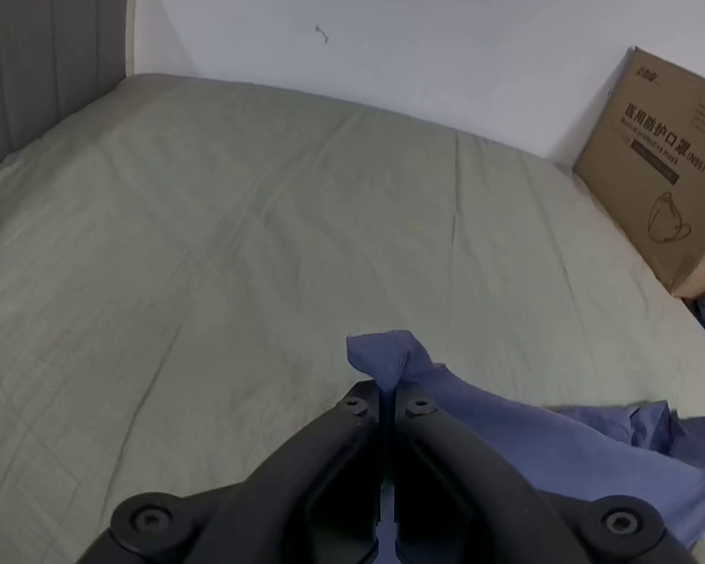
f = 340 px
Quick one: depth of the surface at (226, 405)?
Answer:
Its depth is about 27.0 centimeters.
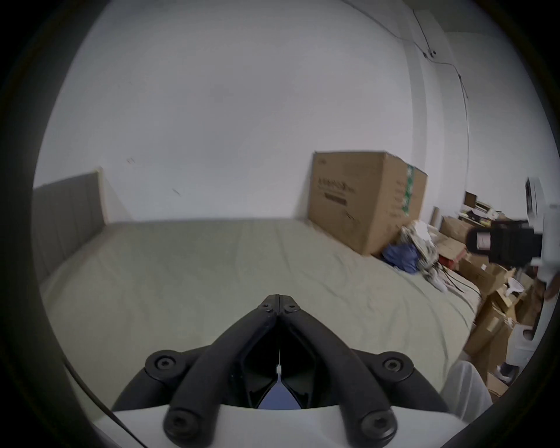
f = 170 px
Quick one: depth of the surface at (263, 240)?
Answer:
Its depth is about 78.4 centimeters.
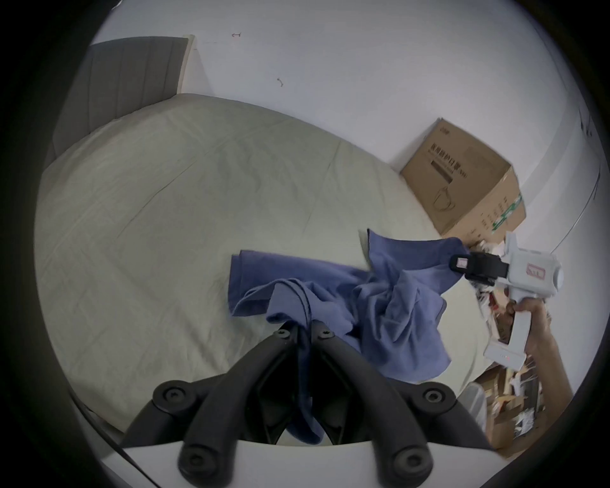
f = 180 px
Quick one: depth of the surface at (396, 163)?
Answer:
Its depth is about 103.7 centimeters.
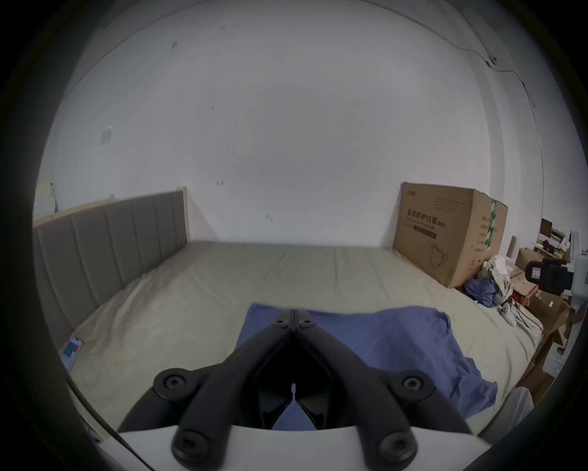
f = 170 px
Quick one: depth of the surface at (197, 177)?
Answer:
Its depth is about 101.2 centimeters.
